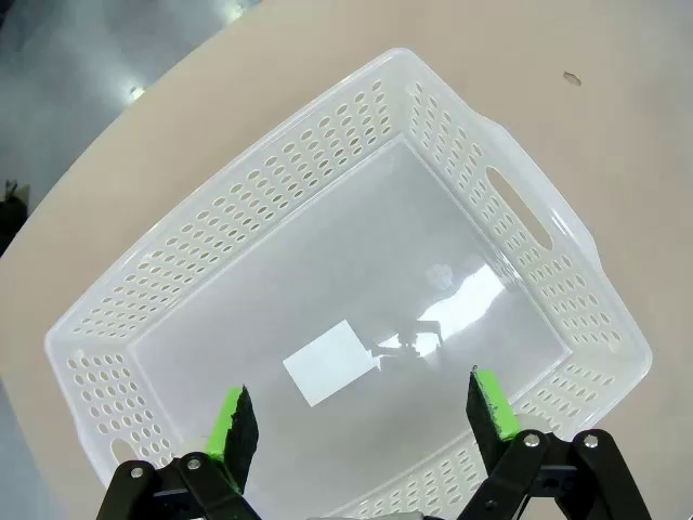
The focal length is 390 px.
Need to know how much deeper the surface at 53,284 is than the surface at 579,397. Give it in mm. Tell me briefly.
That's about 105 millimetres.
